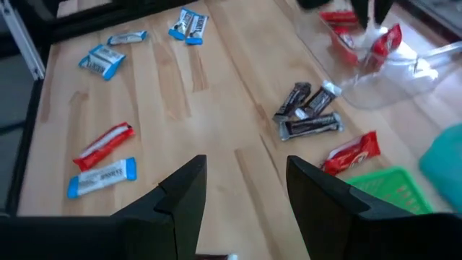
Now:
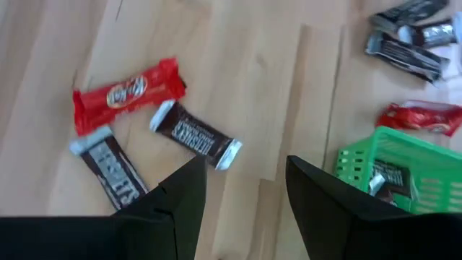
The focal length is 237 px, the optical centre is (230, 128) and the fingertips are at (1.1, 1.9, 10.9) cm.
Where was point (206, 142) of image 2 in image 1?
out of view
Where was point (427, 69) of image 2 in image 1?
[328, 125]
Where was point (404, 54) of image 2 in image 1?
[306, 126]
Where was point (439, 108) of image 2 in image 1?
[354, 143]
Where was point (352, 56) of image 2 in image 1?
[277, 147]
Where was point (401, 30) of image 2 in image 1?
[296, 112]
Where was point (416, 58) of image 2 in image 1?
[316, 124]
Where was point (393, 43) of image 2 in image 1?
[296, 124]
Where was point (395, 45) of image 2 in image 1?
[297, 124]
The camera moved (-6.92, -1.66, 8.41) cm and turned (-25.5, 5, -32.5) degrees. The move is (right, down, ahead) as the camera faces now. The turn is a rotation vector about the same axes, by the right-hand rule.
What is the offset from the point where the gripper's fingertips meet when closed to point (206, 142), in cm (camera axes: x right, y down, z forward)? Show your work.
Match in image 1: out of view, so can't triangulate
Depth by eye ≈ 19.7 cm
Right of the camera = (x - centre x) · depth / focal length = (206 - 230) · 19.7 / 237 = -2.0 cm
Down from the camera = (y - centre y) · depth / focal length = (142 - 128) · 19.7 / 237 = 1.2 cm
From the fingertips = (right, down, depth) - fingertips = (-2.0, 1.2, 19.7) - (1.1, 1.9, 10.9) = (-3.1, -0.7, 8.8) cm
Between the fingers? no
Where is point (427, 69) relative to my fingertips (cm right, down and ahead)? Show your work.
Match in image 1: (328, 125)
Lens distortion: small
Corrected for the turn = (328, 125) rotated by (25.5, -5, 32.5) degrees = (326, 72)
Shift in x = 326 - 427 = -101 px
Pixels from centre = 326 - 230 = 96 px
Depth = (focal length · move right - pixels from centre · move ahead) / shift = (237 · (-6.92) - 96 · 8.41) / (-101) = (-1640.04 - 807.36) / (-101) = -2447.4 / (-101) = 24.2 cm
Right of the camera ≈ 20.5 cm
Down from the camera ≈ -6.1 cm
From the fingertips = (right, down, depth) - fingertips = (20.5, -6.1, 24.2) - (1.1, 1.9, 10.9) = (19.4, -8.0, 13.3) cm
Between the fingers? no
